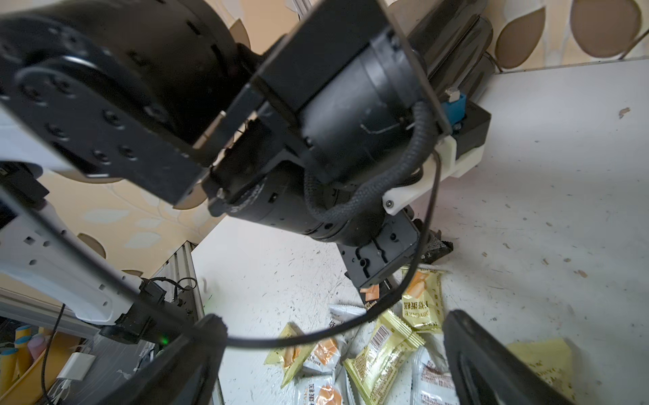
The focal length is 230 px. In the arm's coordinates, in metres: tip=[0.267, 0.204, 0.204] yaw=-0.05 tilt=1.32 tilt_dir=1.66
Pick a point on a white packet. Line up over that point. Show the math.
White packet: pixel (433, 387)
Spot straight below the gripper: (433, 402)
Gap right in the picture ≈ 0.007 m
Gap up in the picture ≈ 0.007 m
Picture right, in the arm's axes = (cos(yaw), sin(yaw)) = (cos(-0.05), sin(-0.05)) = (0.999, -0.050)
Picture up, in the arm's axes = (-sin(yaw), cos(yaw)) = (0.050, 0.999)
Move = gap right × picture right + gap up × picture up = 0.007 × (0.999, -0.050) + 0.007 × (0.050, 0.999) = (0.007, 0.007) m
New position = tip + move = (0.267, 0.204) + (0.007, 0.007) = (0.274, 0.211) m
Distance to move = √(0.007² + 0.007²) = 0.010 m
Already lined up (within 0.02 m)? 0.010 < 0.02, so yes
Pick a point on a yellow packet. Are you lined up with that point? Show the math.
Yellow packet: pixel (373, 369)
Spot straight below the gripper: (433, 402)
Gap right in the picture ≈ -0.046 m
Gap up in the picture ≈ 0.025 m
Picture right, in the arm's axes = (cos(yaw), sin(yaw)) = (cos(-0.05), sin(-0.05)) = (0.999, -0.050)
Picture up, in the arm's axes = (-sin(yaw), cos(yaw)) = (0.050, 0.999)
Move = gap right × picture right + gap up × picture up = -0.046 × (0.999, -0.050) + 0.025 × (0.050, 0.999) = (-0.045, 0.027) m
New position = tip + move = (0.267, 0.204) + (-0.045, 0.027) = (0.222, 0.231) m
Distance to move = √((-0.045)² + 0.027²) = 0.052 m
Lined up (within 0.02 m)? 0.052 ≥ 0.02, so no
